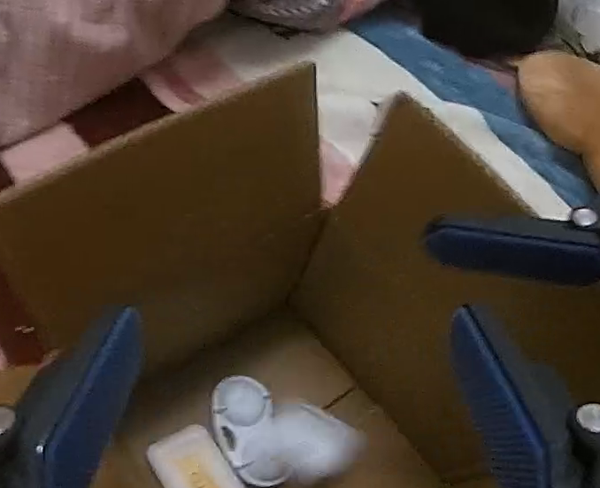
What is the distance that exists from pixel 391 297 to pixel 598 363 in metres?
0.100

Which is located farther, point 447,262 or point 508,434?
point 447,262

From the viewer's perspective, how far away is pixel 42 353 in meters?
0.278

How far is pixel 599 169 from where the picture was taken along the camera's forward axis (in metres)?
0.428

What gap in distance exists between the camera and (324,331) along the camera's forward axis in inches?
12.06

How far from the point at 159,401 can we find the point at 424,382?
0.453 ft

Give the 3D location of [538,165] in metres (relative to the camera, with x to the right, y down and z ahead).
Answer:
(0.214, -0.065, 0.450)

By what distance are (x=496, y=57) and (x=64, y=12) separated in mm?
419

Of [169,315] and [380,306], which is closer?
[169,315]

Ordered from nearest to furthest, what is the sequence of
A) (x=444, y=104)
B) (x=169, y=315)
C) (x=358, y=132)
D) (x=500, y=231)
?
(x=500, y=231), (x=169, y=315), (x=358, y=132), (x=444, y=104)

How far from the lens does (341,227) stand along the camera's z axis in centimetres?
24.6

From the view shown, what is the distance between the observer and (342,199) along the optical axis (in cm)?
23.8

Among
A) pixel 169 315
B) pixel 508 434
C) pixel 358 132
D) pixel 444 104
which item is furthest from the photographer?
pixel 444 104

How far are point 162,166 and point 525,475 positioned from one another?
0.137m

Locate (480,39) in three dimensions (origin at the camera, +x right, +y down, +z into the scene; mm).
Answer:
(188, -206, 509)

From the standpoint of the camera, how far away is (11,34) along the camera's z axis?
12.25 inches

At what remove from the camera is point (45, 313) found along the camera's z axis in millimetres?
169

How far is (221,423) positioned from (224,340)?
0.161 feet

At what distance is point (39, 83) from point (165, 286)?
0.742 ft

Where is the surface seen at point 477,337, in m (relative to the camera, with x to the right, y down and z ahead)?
(0.035, 0.019, 0.103)

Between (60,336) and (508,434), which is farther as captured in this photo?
(60,336)

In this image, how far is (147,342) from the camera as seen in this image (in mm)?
233

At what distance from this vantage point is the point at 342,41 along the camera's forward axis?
49.7 cm
